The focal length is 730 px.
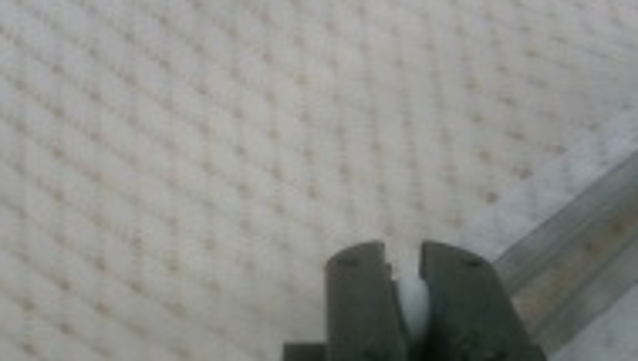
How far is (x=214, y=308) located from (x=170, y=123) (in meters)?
0.036

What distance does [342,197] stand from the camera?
13.7 centimetres

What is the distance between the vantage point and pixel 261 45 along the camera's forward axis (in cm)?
14.5

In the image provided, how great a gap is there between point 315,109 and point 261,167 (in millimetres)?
15

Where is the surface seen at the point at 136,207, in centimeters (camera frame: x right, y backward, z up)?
(-3.3, -13.4, -0.5)

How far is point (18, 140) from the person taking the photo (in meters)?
0.137

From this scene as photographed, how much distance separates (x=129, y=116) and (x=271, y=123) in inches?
1.04

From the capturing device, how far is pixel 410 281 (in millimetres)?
96

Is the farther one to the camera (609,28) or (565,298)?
(609,28)

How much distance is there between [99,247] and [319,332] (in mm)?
42

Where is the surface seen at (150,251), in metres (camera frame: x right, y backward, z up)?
(-0.030, -0.132, -0.013)

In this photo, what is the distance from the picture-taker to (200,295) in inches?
5.11

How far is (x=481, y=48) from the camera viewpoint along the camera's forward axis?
14.8cm

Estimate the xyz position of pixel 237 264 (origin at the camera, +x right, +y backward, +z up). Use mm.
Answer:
(-15, -132, -15)

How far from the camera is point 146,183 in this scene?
136mm

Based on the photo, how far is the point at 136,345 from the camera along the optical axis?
0.415ft

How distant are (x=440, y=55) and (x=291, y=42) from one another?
0.029 metres

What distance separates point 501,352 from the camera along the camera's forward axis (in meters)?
0.075

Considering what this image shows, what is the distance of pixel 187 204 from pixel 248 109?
0.022 metres

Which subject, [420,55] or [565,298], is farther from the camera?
[420,55]
